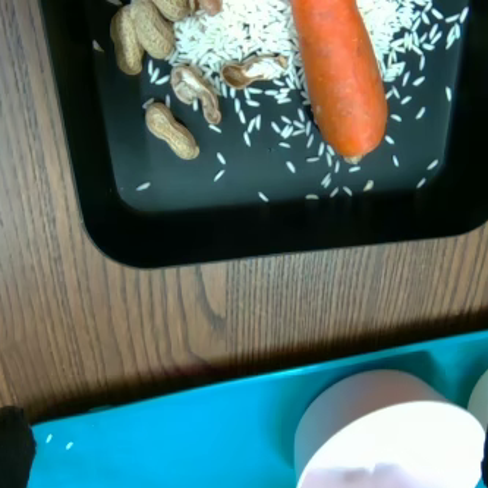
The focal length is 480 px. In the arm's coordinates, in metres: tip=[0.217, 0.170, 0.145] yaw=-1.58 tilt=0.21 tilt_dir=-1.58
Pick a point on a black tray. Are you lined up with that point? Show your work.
Black tray: at (197, 220)
Going straight down, the gripper lands at: (192, 199)
Error right in the image: about 0.001 m
Error up in the image: about -0.009 m
Image right, in the arm's axes = (cos(yaw), sin(yaw)) = (cos(-1.58), sin(-1.58)) = (-0.009, -1.000)
Image up, in the arm's axes = (-sin(yaw), cos(yaw)) = (1.000, -0.009)
Move = error right * image right + error up * image up = 0.001 * (-0.009, -1.000) + (-0.009) * (1.000, -0.009) = (-0.009, -0.001) m
New position = tip + move = (0.217, 0.170) + (-0.009, -0.001) = (0.208, 0.169) m
Length of the move = sqrt((-0.009)^2 + (-0.001)^2) = 0.009 m
Lined up (within 0.02 m)? 0.009 < 0.02, so yes
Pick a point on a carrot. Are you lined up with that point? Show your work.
Carrot: at (340, 65)
Going straight down, the gripper lands at: (192, 199)
Error right in the image: about 0.058 m
Error up in the image: about 0.062 m
Image right, in the arm's axes = (cos(yaw), sin(yaw)) = (cos(-1.58), sin(-1.58)) = (-0.009, -1.000)
Image up, in the arm's axes = (-sin(yaw), cos(yaw)) = (1.000, -0.009)
Move = error right * image right + error up * image up = 0.058 * (-0.009, -1.000) + 0.062 * (1.000, -0.009) = (0.061, -0.059) m
New position = tip + move = (0.217, 0.170) + (0.061, -0.059) = (0.278, 0.111) m
Length of the move = sqrt(0.061^2 + (-0.059)^2) = 0.085 m
Lined up (within 0.02 m)? 0.085 >= 0.02, so no
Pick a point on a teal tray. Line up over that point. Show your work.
Teal tray: at (178, 459)
Going straight down, the gripper lands at: (192, 199)
Error right in the image: about -0.018 m
Error up in the image: about -0.171 m
Image right, in the arm's axes = (cos(yaw), sin(yaw)) = (cos(-1.58), sin(-1.58)) = (-0.009, -1.000)
Image up, in the arm's axes = (-sin(yaw), cos(yaw)) = (1.000, -0.009)
Move = error right * image right + error up * image up = -0.018 * (-0.009, -1.000) + (-0.171) * (1.000, -0.009) = (-0.171, 0.020) m
New position = tip + move = (0.217, 0.170) + (-0.171, 0.020) = (0.046, 0.190) m
Length of the move = sqrt((-0.171)^2 + 0.020^2) = 0.172 m
Lined up already (within 0.02 m)? 0.172 >= 0.02, so no
